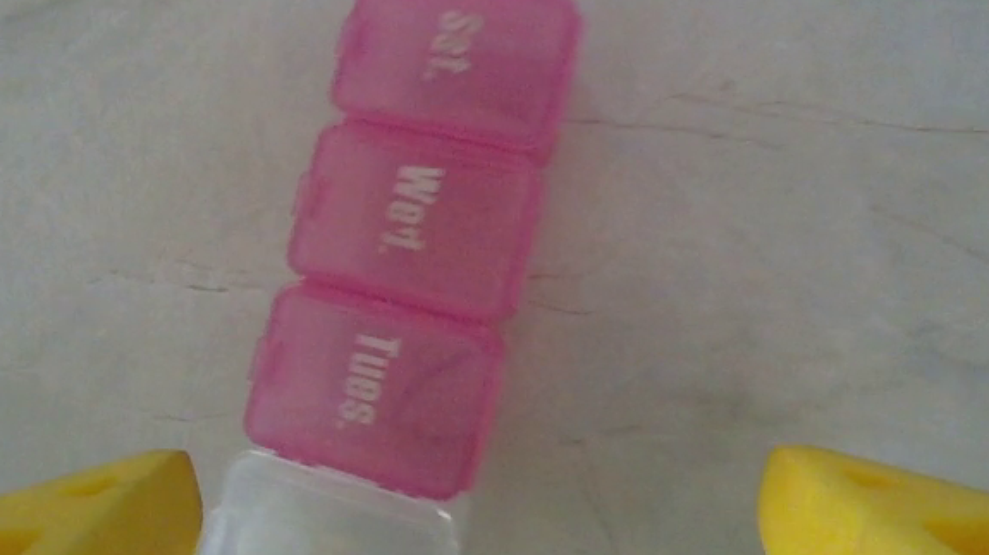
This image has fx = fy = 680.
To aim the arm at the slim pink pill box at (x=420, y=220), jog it 0.9 centimeters left and 2.5 centimeters up.
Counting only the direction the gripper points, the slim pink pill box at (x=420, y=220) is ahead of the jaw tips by 3.2 centimeters.
